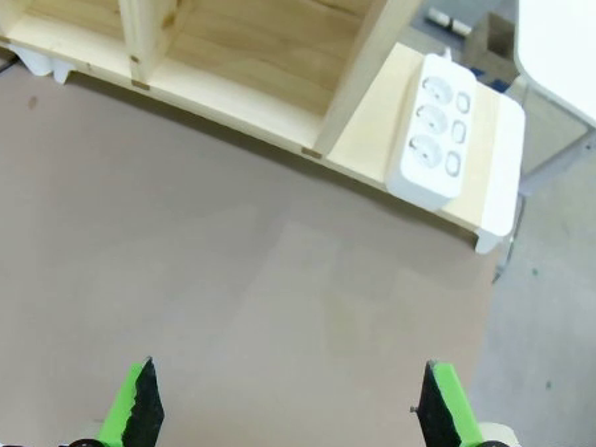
The camera depth at the point at [113, 9] is 48.1cm.
The straight-line distance between the point at [113, 9] and the point at [283, 288] is 36.7cm.
Looking through the camera, the point at [434, 226] is about 55.8cm away.
The point at [9, 208] has a depth from the camera of 45.8cm.
